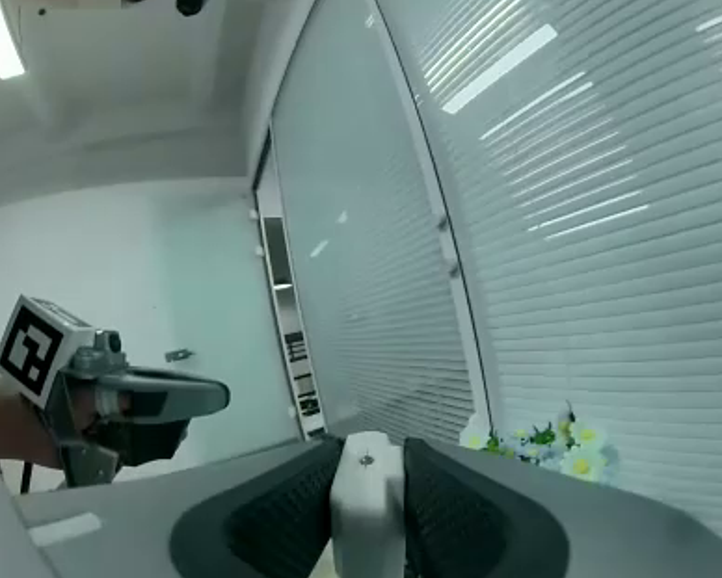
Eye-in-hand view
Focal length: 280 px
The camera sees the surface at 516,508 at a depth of 4.8 centimetres.
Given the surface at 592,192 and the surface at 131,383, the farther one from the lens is the surface at 592,192.
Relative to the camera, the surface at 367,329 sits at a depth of 89.4 centimetres.
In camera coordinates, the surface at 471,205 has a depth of 49.9 centimetres.
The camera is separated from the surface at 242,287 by 225.3 centimetres.
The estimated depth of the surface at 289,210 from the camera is 146.1 centimetres.
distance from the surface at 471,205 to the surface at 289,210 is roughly 115.7 centimetres
